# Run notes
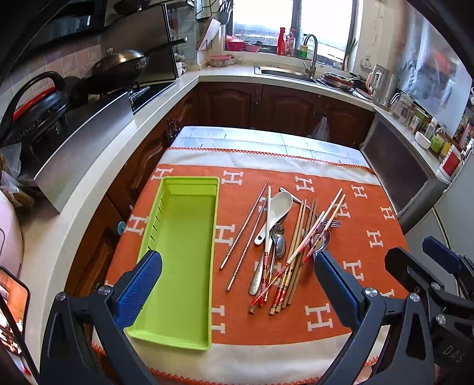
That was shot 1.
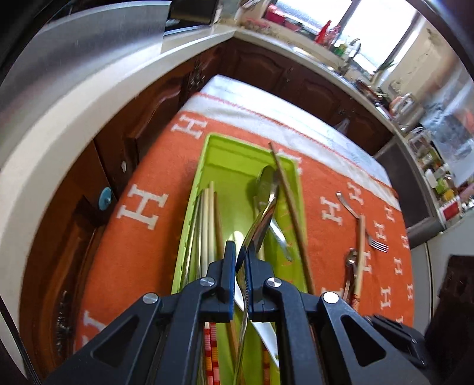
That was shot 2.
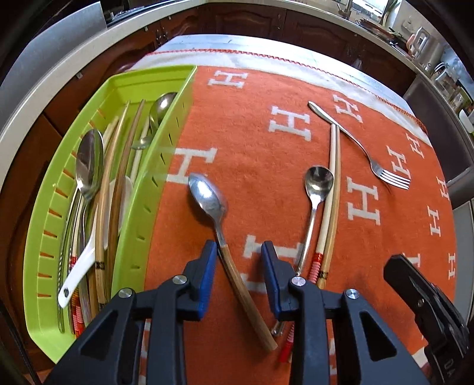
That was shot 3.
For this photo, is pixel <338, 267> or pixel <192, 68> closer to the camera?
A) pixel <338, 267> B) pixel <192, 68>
A) pixel <338, 267>
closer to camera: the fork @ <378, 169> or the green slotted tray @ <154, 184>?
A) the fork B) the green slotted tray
B) the green slotted tray
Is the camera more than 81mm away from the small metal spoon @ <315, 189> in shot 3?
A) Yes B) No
A) Yes
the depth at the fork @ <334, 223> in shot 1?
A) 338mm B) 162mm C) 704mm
A) 338mm
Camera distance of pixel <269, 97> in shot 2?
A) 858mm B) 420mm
B) 420mm
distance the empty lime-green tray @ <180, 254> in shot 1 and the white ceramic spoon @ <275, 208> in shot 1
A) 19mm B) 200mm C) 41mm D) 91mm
B) 200mm
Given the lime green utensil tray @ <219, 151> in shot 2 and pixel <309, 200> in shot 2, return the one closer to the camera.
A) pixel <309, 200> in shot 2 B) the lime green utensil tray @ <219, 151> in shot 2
B) the lime green utensil tray @ <219, 151> in shot 2
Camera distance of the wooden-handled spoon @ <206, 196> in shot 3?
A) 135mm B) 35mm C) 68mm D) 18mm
A) 135mm
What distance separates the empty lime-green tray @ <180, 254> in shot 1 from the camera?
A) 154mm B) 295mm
B) 295mm
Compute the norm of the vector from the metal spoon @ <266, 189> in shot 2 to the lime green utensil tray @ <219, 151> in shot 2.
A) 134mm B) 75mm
B) 75mm
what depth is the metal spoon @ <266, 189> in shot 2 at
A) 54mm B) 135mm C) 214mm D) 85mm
C) 214mm
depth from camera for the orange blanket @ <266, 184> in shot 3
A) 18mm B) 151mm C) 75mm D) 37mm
B) 151mm
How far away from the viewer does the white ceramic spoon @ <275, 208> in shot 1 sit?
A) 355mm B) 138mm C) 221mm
A) 355mm
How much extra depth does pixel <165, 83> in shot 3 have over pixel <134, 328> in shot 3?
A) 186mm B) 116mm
B) 116mm
